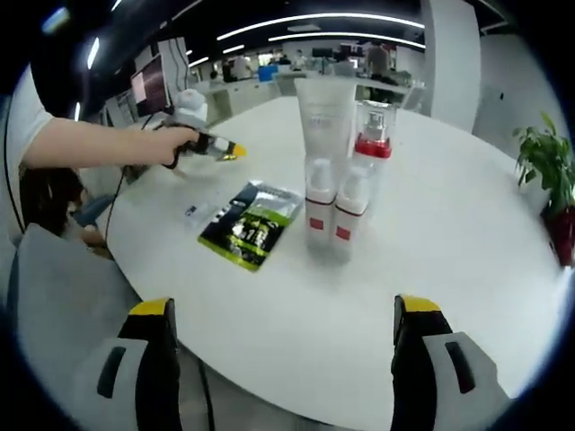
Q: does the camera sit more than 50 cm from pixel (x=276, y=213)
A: no
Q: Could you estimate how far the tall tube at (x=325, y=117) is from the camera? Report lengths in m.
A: approximately 0.17 m
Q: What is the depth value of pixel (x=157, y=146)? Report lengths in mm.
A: approximately 245 mm
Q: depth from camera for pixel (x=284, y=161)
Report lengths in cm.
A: approximately 41 cm
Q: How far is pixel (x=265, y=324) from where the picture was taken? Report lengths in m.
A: approximately 0.18 m
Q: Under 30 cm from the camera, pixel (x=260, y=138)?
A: no
